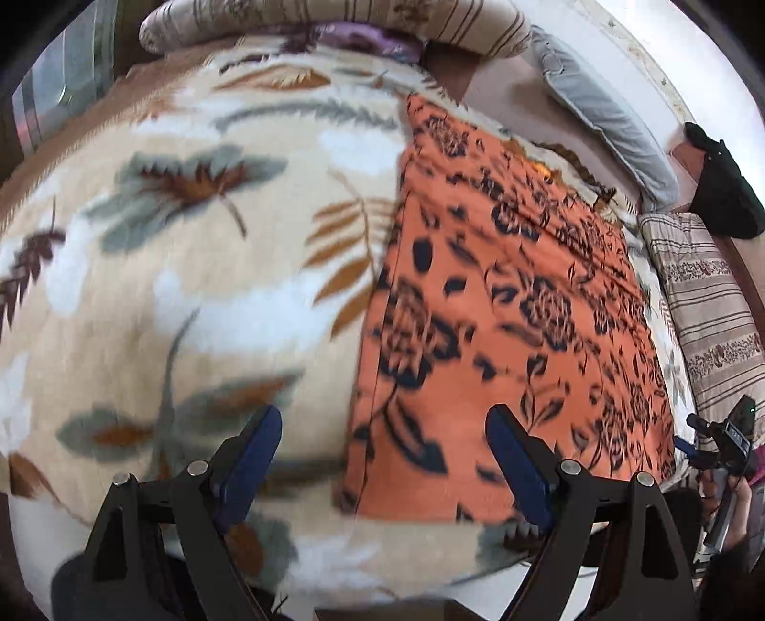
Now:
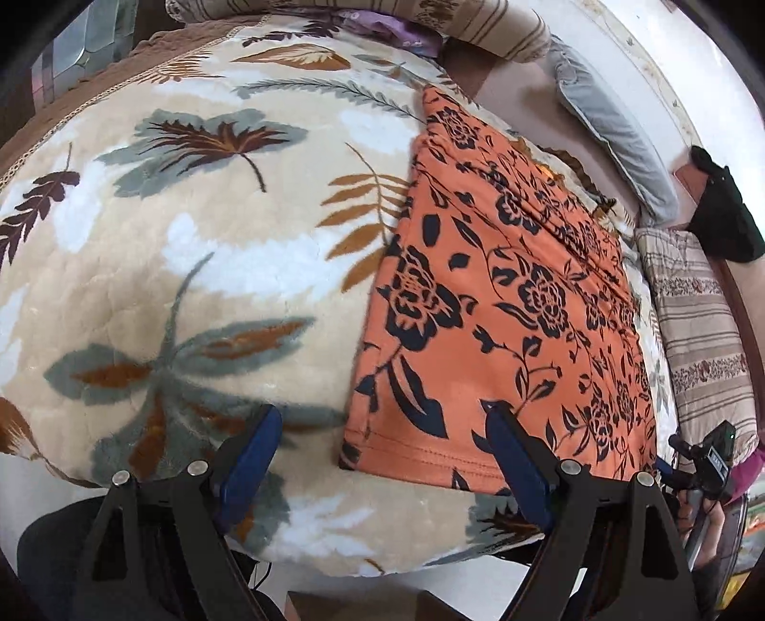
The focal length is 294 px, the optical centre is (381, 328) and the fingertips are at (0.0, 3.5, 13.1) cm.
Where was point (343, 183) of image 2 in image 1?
[327, 215]
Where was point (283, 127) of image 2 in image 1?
[262, 159]
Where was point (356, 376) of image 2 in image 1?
[351, 425]
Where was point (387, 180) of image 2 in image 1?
[373, 205]
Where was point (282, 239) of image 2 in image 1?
[267, 285]
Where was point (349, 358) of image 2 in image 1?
[343, 406]
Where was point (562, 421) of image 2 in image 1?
[572, 440]
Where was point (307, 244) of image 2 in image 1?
[293, 288]
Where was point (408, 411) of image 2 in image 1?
[407, 455]
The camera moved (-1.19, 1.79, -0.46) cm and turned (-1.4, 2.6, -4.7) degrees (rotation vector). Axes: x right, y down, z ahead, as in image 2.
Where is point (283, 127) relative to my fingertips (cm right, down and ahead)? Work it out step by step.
In image 1: (262, 159)
Lens distortion: too large to triangulate
Estimated depth ≈ 19.2 cm
Right of the camera ≈ -8.1 cm
Down from the camera ≈ -16.7 cm
Offset = (right, down, depth) − fingertips = (-8.1, -16.7, 19.2) − (0.0, 3.5, 13.1) = (-8.1, -20.2, 6.1) cm
Between the fingers? no
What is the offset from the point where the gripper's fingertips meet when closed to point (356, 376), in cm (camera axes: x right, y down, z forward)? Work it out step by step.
In image 1: (351, 425)
Lens distortion: too large to triangulate
Estimated depth ≈ 14.0 cm
Right of the camera = (x − centre x) × depth / focal length = (356 − 381) × 14.0 / 294 = -1.2 cm
Down from the camera = (y − centre y) × depth / focal length = (376 − 328) × 14.0 / 294 = 2.3 cm
Offset = (right, down, depth) − fingertips = (-1.2, 2.3, 14.0) − (0.0, 3.5, 13.1) = (-1.2, -1.2, 0.9) cm
Between the fingers? maybe
